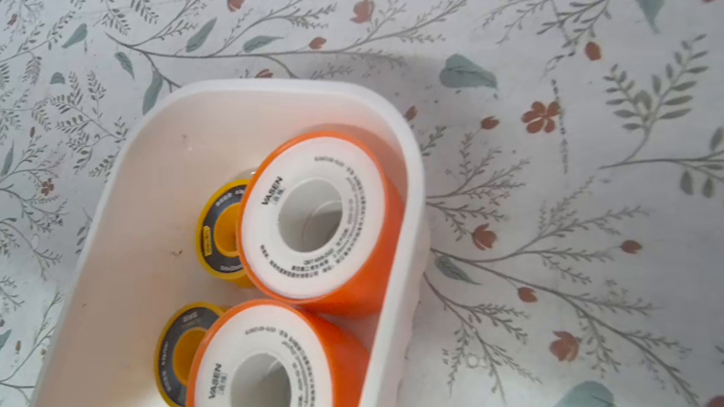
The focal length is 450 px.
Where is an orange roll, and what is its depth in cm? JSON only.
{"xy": [319, 224], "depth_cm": 20.2}
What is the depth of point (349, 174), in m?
0.190
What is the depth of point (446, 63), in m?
0.244
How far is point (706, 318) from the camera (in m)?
0.171
